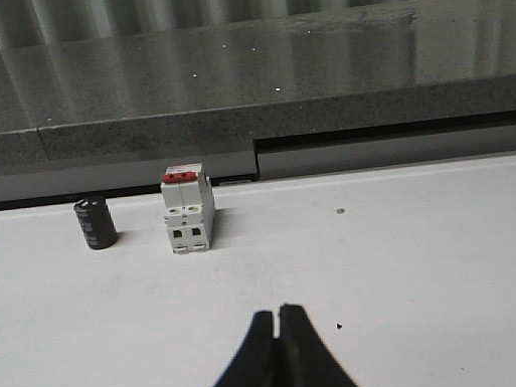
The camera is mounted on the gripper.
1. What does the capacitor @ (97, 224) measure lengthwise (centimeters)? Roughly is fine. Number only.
5
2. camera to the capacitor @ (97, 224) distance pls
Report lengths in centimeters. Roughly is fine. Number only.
48
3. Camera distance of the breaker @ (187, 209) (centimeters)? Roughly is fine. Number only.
45
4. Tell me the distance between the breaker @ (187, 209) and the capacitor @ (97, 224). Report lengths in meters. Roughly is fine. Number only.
0.10
